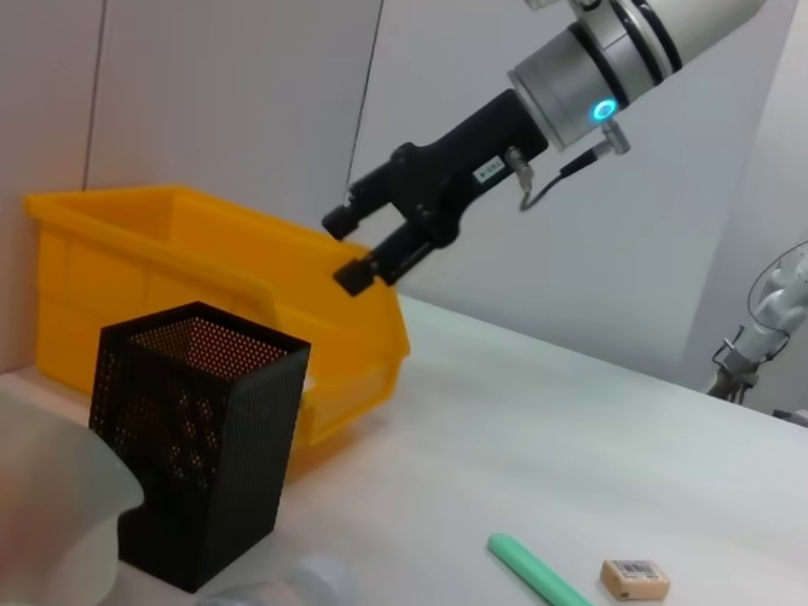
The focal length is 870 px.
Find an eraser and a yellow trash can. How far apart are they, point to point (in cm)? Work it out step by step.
Eraser: at (632, 579), depth ≈ 48.3 cm
Yellow trash can: at (124, 254), depth ≈ 51.8 cm
Gap in the image plane ≈ 34.5 cm
Depth gap = 51.8 − 48.3 = 3.5 cm
Straight-line distance = √(gap in the image plane² + depth gap²) = √(34.5² + 3.5²) = 34.7 cm
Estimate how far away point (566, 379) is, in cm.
81.5
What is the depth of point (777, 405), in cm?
260.6
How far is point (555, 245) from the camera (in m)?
0.927
